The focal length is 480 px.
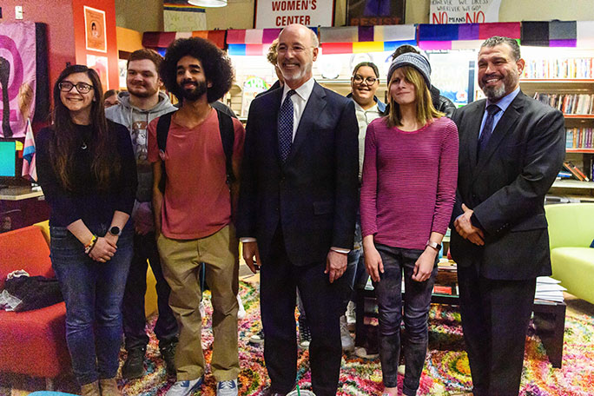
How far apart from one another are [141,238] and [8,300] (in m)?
0.73

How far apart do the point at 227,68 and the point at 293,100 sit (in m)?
0.42

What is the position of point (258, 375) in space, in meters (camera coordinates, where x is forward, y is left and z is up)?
(2.55, 0.21, -0.95)

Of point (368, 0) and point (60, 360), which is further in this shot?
point (368, 0)

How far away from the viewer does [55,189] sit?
199 cm

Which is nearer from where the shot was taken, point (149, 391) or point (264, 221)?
point (264, 221)

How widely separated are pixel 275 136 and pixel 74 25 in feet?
10.7

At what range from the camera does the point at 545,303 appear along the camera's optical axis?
2.67m

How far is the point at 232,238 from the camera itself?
2170mm

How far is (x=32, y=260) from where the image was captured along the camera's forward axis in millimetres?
2752

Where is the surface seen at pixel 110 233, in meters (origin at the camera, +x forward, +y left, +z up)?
(2.08, 0.81, -0.15)

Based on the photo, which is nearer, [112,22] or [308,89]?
[308,89]

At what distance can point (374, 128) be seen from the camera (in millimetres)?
2047

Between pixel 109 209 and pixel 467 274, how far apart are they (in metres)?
1.58

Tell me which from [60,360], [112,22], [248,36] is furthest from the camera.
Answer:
[248,36]

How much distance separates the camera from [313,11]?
6.00m

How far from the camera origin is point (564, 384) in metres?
2.51

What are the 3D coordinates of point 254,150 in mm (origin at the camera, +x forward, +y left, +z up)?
(2025, 179, 201)

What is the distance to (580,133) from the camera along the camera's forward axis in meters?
5.32

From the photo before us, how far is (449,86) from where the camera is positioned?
18.0ft

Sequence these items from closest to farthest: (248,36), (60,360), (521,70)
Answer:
(521,70)
(60,360)
(248,36)

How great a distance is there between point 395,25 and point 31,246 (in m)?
4.42

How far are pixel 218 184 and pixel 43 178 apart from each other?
2.34ft
